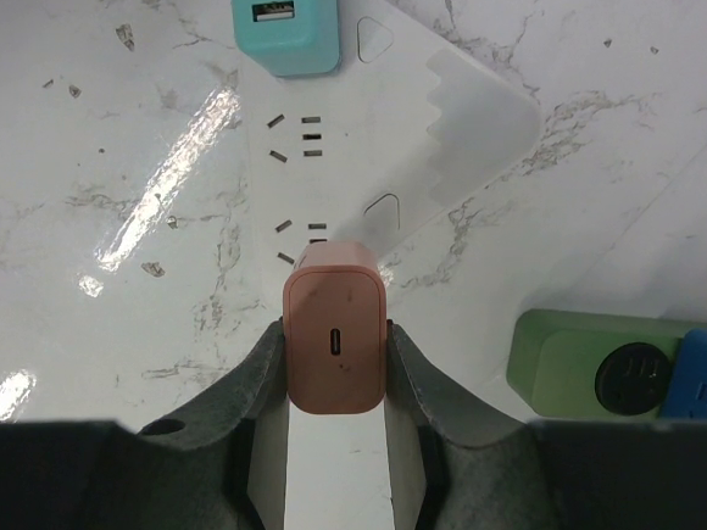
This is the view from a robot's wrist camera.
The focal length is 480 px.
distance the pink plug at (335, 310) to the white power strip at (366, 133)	0.086m.
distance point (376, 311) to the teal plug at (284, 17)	0.088m.
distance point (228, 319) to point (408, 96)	0.135m.
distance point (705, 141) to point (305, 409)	0.233m.
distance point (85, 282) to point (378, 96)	0.163m.
